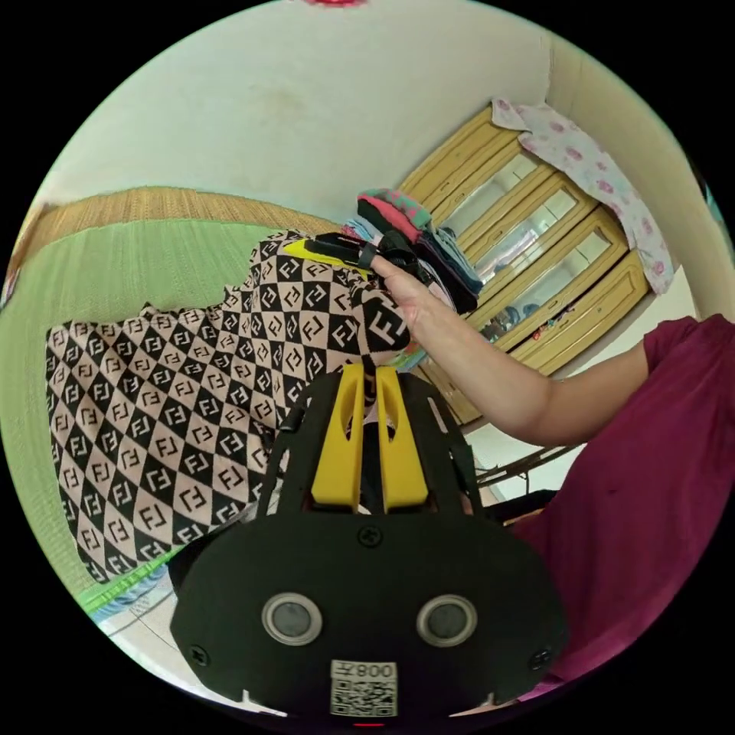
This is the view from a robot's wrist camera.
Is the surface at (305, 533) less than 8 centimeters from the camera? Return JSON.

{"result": true}

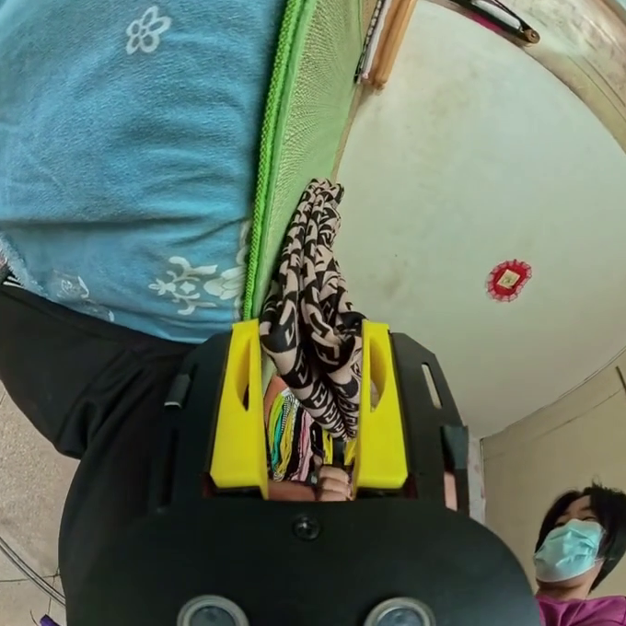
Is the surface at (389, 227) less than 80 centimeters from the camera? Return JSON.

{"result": false}

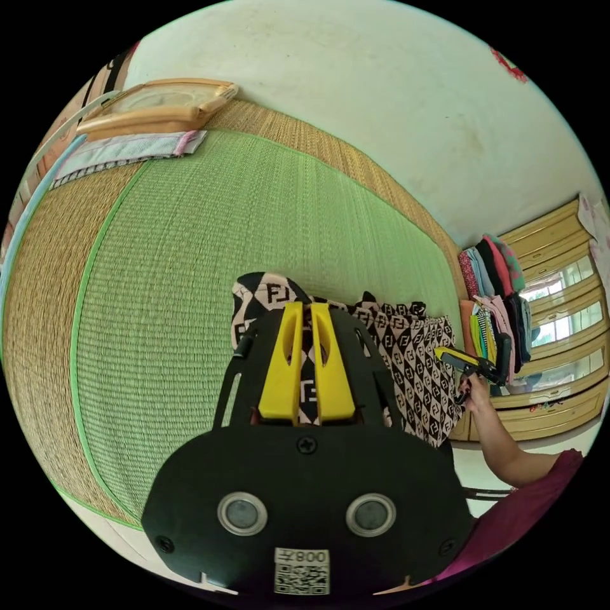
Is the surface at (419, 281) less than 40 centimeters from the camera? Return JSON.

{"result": false}

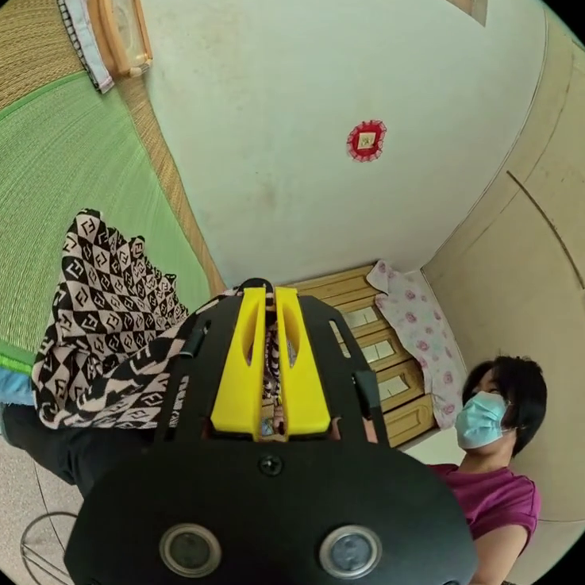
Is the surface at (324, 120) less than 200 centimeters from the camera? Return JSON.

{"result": true}

